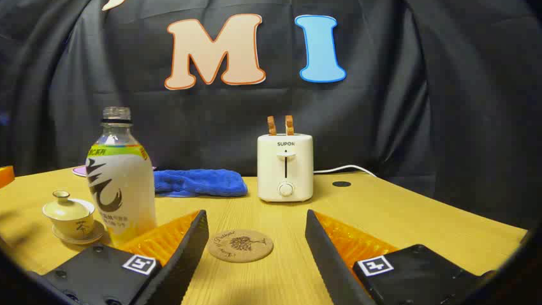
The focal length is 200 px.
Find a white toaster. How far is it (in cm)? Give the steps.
Location: (282, 150)
Endpoints: (257, 168), (313, 168)
Apparent size = 313 − 257 = 56 px
Physical size ≈ 14.8 cm
Distance from the camera = focal length × physical size ÷ apparent size = 200 × 14.8 ÷ 56 = 52.9 cm
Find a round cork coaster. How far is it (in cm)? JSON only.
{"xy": [240, 245], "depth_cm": 29.2}
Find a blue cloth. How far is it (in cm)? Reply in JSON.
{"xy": [177, 183], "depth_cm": 56.9}
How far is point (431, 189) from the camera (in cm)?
68.9
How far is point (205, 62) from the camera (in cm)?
86.3
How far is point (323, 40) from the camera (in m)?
0.888
